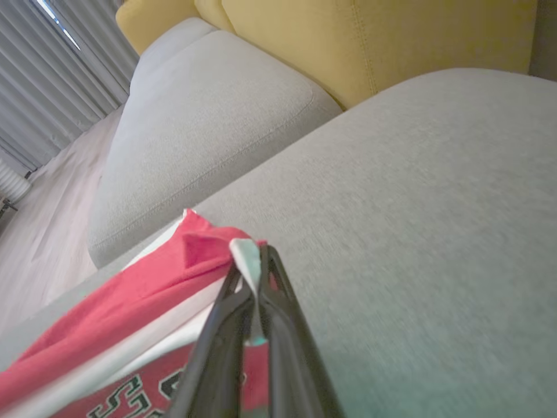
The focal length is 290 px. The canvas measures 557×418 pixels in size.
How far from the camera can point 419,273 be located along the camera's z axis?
18.1 cm

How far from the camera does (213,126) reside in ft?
1.748

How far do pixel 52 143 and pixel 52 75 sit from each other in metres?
0.748

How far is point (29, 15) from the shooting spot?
8.143 feet

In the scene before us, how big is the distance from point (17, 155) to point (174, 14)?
8.261 ft

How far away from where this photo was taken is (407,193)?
22.8 centimetres

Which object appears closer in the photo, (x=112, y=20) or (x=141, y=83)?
(x=141, y=83)

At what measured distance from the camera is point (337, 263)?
0.676 feet

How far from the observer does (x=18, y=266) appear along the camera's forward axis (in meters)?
1.519

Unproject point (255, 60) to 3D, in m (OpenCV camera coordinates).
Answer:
(-0.056, -0.354, 0.708)

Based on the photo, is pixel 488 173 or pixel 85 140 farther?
pixel 85 140

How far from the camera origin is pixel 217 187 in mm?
491

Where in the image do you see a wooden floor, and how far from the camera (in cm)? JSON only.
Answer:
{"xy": [26, 243], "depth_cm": 170.3}

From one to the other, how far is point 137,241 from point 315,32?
0.461m

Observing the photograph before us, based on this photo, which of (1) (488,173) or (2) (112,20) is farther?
(2) (112,20)

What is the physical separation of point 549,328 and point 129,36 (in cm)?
281.7

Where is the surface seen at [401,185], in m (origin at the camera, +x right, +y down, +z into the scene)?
(0.096, -0.018, 0.235)

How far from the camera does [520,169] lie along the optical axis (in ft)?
0.676
